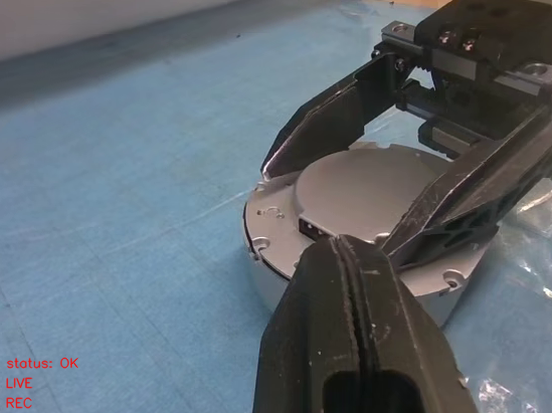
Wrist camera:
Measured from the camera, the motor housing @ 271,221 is 15 centimeters away.
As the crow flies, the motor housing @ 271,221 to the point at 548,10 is 12 centimeters.
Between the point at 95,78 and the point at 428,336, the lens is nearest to the point at 428,336.
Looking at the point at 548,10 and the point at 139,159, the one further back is the point at 139,159.
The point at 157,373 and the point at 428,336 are 11 centimeters apart.
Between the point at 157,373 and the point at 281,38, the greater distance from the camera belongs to the point at 281,38.
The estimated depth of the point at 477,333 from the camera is 14 centimeters.
